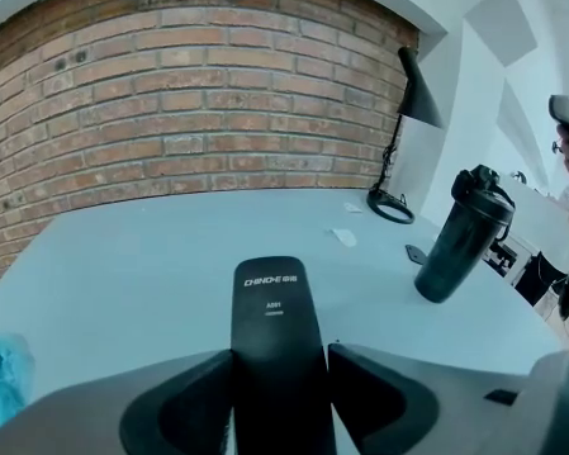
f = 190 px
Less than 2 inches from the camera: is that where the telephone handset at (279, 413) is? (Y/N) -> N
How far away does the spot at (233, 254) sit from the point where this was shot? Measure in inches. Answer in a sentence. -> In camera coordinates, the spot at (233, 254) has a depth of 12.8 inches.
From the camera, how far is the spot at (264, 285)? Measure in inches. Answer in a sentence. -> The range from the camera to the spot at (264, 285) is 4.0 inches.
How far into the scene is the spot at (157, 352), counting from the camera? Measure in inches. Answer in a sentence. -> The distance from the camera to the spot at (157, 352) is 6.3 inches.
Estimate the true distance between the spot at (408, 285) and the spot at (264, 285). Measure in inches. Answer in a sentence. -> From the spot at (408, 285) to the spot at (264, 285) it is 11.9 inches.
The spot at (318, 133) farther than the spot at (408, 285) by? Measure in inches. Answer in a sentence. -> The front-to-back separation from the spot at (408, 285) back to the spot at (318, 133) is 12.1 inches.
what is distance of the spot at (117, 328) to the camera
Measure in inches. Answer in a sentence. -> From the viewpoint of this photo, the spot at (117, 328) is 6.7 inches away.
Compute the depth of the spot at (183, 134) in camera coordinates. Measure in inches. Answer in a sentence. -> The z-distance from the camera to the spot at (183, 134) is 18.6 inches.
